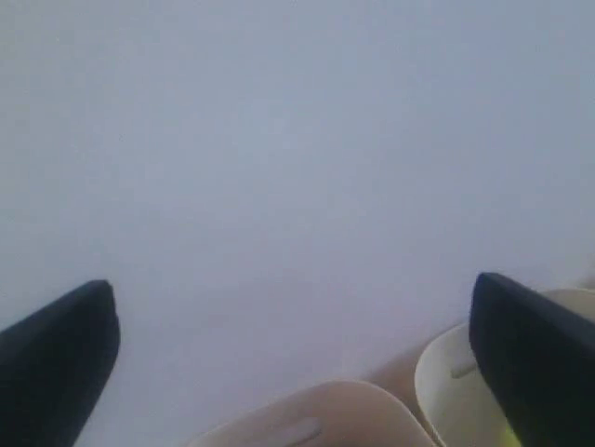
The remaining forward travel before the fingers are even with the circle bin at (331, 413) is 0.16m.
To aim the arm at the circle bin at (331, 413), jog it 0.02m to the right and 0.19m down.
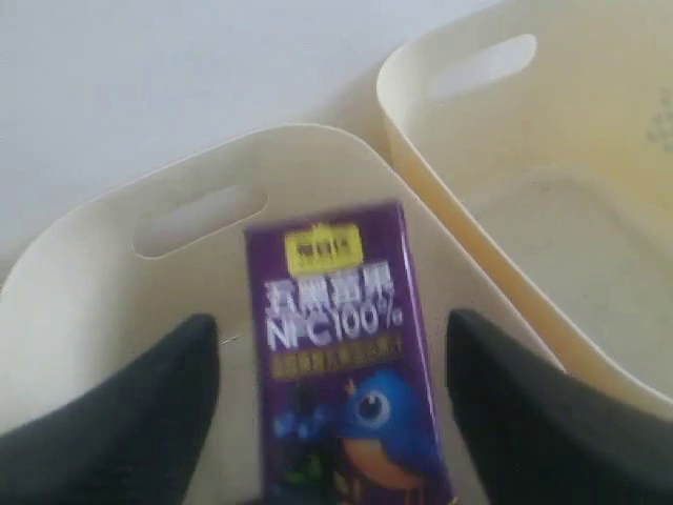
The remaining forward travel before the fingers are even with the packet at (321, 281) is 0.01m.
